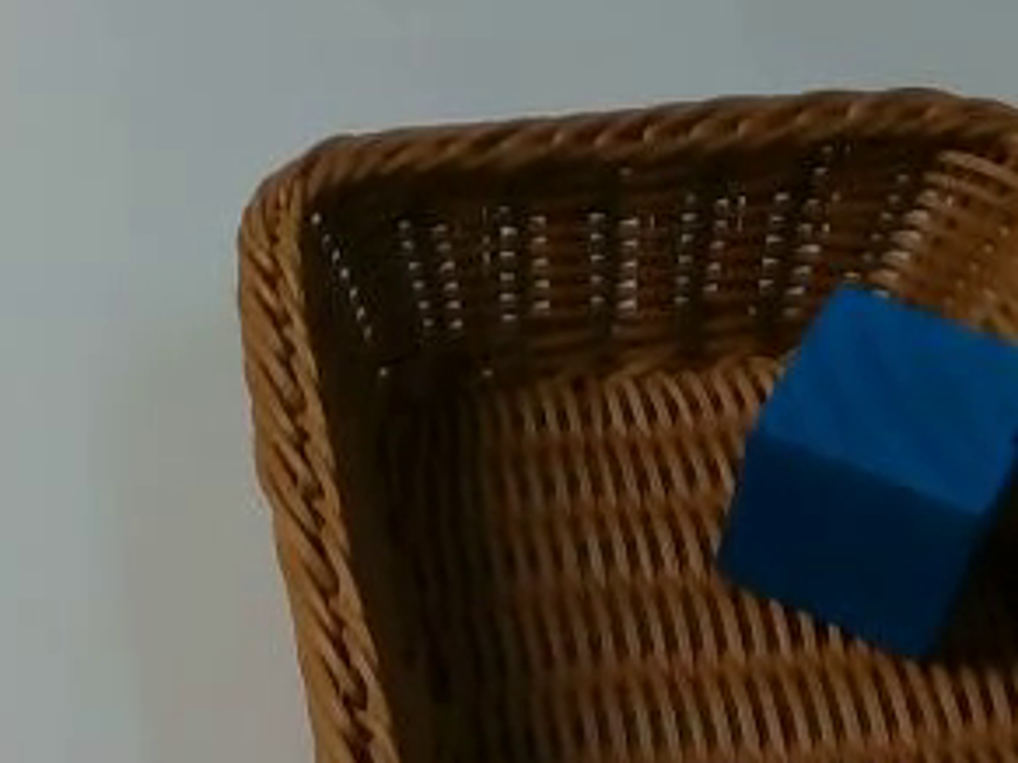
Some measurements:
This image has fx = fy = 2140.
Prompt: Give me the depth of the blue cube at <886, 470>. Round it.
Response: Roughly 44 centimetres.

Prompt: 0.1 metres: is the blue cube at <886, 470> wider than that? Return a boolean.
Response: False

